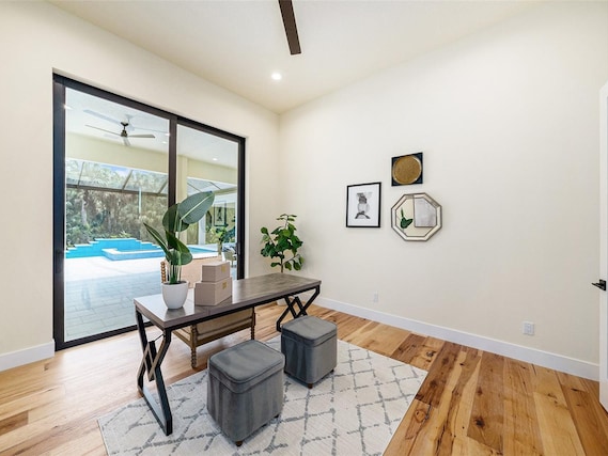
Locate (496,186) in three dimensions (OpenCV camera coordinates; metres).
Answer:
(1.92, -0.42, 2.47)

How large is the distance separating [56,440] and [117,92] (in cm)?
308

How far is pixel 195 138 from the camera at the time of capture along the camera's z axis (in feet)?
11.7

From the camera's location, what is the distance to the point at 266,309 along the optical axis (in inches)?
150

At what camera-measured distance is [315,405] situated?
68.1 inches

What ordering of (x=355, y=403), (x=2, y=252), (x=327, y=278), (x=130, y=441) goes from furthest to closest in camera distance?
(x=327, y=278) → (x=2, y=252) → (x=355, y=403) → (x=130, y=441)

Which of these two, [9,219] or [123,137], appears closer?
[9,219]

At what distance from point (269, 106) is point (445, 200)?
10.3 feet

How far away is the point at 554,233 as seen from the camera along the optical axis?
2211mm

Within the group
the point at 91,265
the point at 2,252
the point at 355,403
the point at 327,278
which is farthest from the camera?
the point at 327,278

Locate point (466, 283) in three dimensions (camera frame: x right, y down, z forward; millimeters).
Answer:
(1735, 592, 2646)

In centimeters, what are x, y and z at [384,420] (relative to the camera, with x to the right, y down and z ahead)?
(52, 124, 161)

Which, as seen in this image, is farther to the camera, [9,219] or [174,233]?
[9,219]

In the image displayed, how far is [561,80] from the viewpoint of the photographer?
7.15 ft

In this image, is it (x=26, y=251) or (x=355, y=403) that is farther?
(x=26, y=251)

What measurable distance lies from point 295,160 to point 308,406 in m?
3.49

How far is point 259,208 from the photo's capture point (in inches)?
165

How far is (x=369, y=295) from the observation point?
3.37m

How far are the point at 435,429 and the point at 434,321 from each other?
58.5 inches

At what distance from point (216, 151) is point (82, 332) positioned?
2.80 m

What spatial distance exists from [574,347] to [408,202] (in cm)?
192

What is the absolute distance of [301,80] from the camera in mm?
3515

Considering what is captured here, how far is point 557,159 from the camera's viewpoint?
7.19 ft
